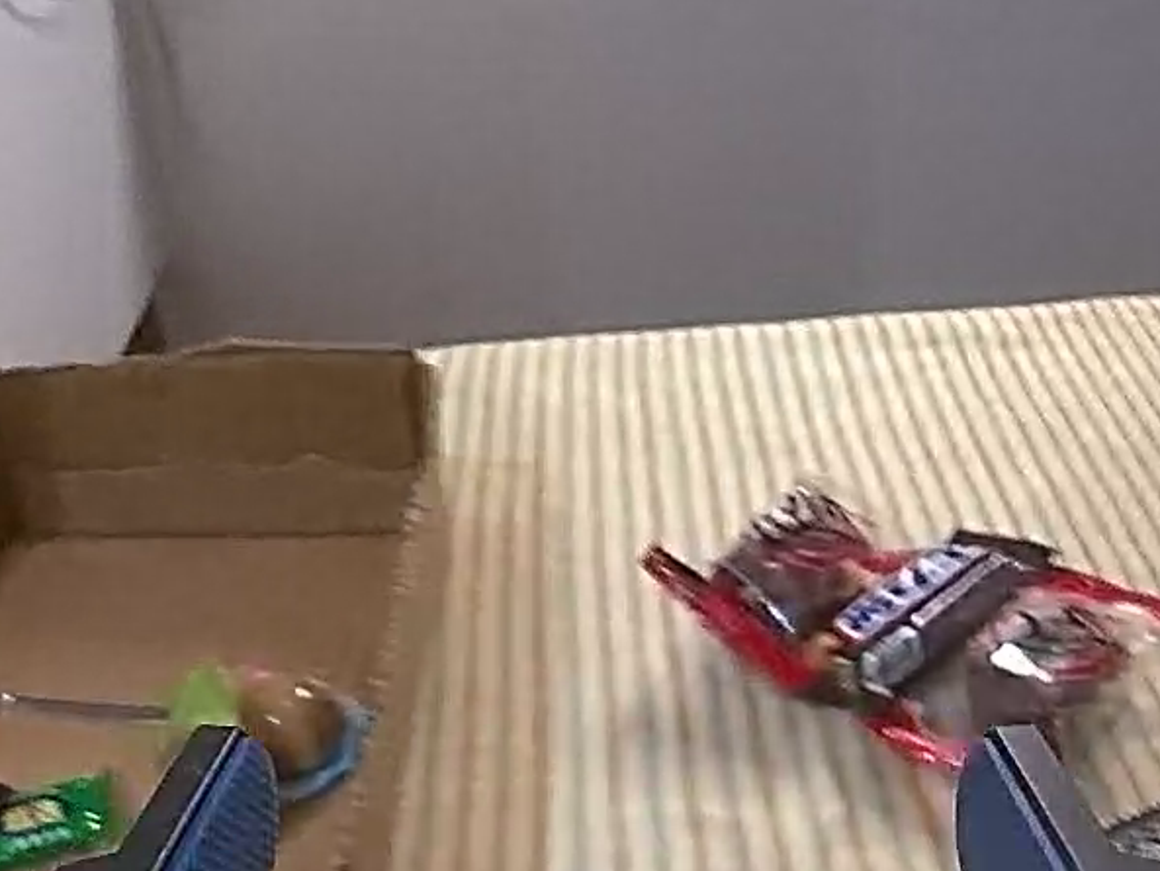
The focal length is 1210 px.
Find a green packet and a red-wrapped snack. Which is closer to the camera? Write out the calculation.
Green packet: at (57, 819), depth ≈ 26.5 cm
Red-wrapped snack: at (971, 633), depth ≈ 29.4 cm
Compare the depths: 26.5 < 29.4
Closer: green packet
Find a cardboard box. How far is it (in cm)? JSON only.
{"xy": [90, 527], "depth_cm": 36.6}
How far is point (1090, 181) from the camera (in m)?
0.914
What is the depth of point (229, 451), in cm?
35.7
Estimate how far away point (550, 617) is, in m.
0.338
